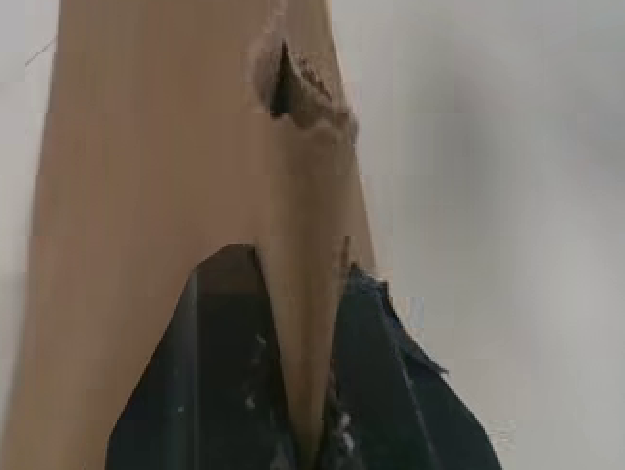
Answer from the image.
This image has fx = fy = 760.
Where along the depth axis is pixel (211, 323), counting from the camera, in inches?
Approximately 2.7 in.
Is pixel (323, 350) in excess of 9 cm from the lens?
No.
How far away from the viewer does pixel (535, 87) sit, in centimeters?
Approximately 44.8 cm.
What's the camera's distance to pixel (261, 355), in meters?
Approximately 0.065 m.
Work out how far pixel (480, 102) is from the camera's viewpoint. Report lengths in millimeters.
Approximately 424 mm.
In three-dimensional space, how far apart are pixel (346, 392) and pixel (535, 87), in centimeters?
Approximately 41.5 cm.
